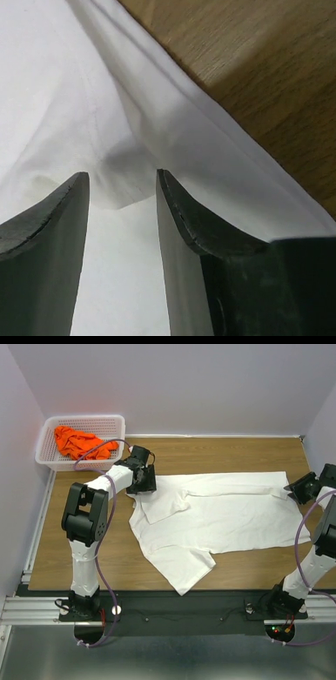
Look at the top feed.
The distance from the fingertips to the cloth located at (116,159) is 2.6 centimetres.
